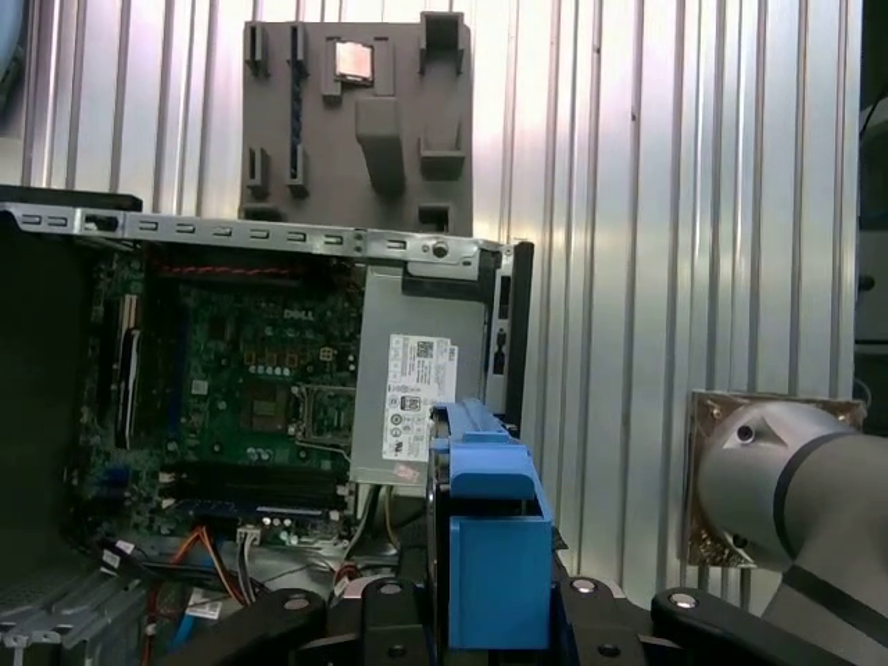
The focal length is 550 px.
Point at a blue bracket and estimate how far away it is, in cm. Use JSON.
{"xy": [501, 527], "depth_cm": 11.0}
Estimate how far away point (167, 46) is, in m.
0.51
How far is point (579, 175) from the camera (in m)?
0.52
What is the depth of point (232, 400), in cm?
47.8
